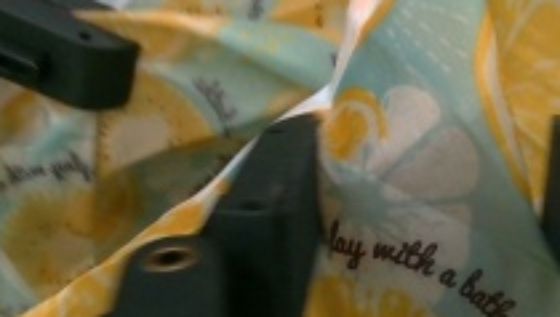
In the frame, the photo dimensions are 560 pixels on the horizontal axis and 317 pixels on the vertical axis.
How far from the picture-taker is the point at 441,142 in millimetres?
95

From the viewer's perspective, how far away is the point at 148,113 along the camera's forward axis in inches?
6.36

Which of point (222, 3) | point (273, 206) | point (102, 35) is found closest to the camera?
point (273, 206)

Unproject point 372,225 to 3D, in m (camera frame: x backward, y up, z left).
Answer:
(-0.099, -0.011, -0.016)

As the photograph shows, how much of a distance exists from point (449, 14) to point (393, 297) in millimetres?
54

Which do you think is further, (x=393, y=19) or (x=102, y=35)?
(x=102, y=35)

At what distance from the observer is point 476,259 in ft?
0.316

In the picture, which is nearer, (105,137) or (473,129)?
(473,129)

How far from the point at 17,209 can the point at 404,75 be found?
131mm

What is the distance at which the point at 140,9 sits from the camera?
0.603 feet

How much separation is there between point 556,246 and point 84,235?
5.54 inches

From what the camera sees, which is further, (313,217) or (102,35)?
(102,35)

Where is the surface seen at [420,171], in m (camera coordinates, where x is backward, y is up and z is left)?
(-0.096, -0.002, -0.024)

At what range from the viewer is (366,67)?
104 mm

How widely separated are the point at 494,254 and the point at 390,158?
25 millimetres

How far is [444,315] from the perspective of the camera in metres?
0.100

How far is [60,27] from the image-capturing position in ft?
0.490

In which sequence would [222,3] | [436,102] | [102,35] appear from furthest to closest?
[222,3], [102,35], [436,102]

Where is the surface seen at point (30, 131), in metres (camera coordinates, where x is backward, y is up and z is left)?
(-0.183, 0.008, 0.071)

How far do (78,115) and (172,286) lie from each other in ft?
0.386

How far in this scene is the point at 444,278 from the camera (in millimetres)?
98

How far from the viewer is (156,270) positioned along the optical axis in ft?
0.228
